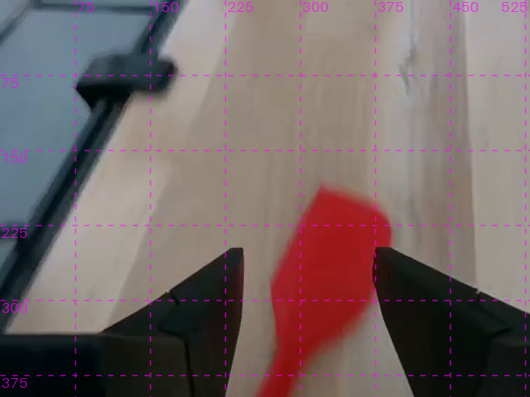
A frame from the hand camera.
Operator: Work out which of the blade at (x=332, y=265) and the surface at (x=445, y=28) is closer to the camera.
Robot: blade at (x=332, y=265)
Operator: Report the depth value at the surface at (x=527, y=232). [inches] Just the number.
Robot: 5.5
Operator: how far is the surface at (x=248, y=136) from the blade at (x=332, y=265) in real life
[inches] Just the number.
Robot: 3.2
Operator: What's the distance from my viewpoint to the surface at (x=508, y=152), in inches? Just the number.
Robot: 6.3
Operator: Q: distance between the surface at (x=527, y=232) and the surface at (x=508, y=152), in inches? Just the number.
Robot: 1.6
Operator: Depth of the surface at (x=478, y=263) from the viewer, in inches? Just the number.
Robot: 5.4
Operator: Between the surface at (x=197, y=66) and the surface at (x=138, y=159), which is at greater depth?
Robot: surface at (x=197, y=66)
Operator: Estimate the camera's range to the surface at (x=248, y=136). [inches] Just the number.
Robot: 7.3
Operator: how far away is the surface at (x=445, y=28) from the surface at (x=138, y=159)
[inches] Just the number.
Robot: 7.5
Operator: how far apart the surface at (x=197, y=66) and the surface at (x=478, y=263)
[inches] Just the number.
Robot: 7.1
